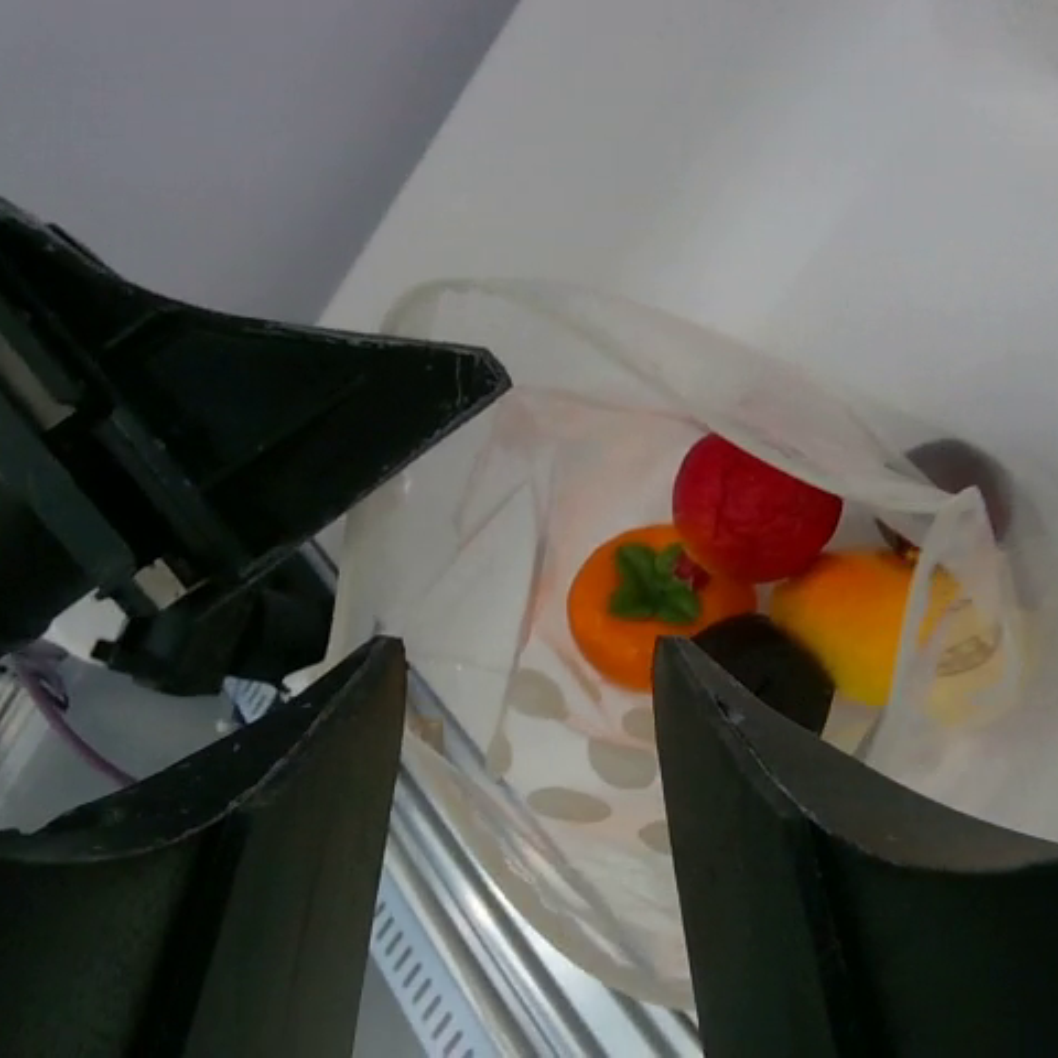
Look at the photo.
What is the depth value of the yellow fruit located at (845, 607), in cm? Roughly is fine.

Roughly 32 cm

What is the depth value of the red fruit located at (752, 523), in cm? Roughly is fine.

Roughly 34 cm

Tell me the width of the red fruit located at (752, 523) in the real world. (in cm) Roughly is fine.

Roughly 7 cm

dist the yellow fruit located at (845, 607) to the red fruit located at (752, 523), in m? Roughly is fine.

Roughly 0.05 m

